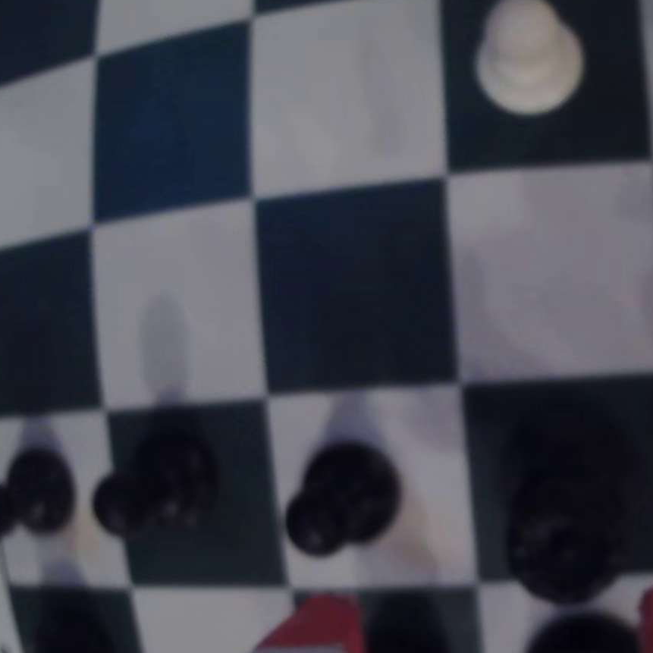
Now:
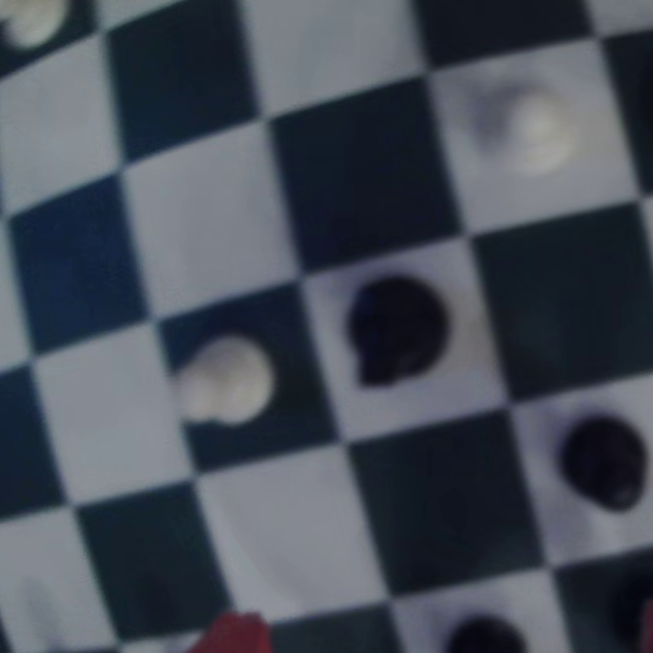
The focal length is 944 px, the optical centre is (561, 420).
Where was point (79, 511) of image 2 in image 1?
[260, 209]
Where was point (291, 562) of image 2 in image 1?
[549, 302]
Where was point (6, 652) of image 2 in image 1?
[90, 402]
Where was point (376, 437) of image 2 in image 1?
out of view
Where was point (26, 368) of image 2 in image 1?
[236, 31]
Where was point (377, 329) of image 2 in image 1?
out of view
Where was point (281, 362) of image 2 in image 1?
[589, 60]
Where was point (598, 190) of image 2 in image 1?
out of view
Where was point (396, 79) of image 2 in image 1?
out of view
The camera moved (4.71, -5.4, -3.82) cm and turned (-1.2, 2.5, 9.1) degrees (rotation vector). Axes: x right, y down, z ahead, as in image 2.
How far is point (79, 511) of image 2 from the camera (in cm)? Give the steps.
In image 1: (260, 209)
Lens distortion: too large to triangulate
Depth by eye ≈ 19.5 cm
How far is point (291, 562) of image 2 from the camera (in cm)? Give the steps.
In image 1: (549, 302)
Lens distortion: too large to triangulate
Depth by eye ≈ 19.9 cm
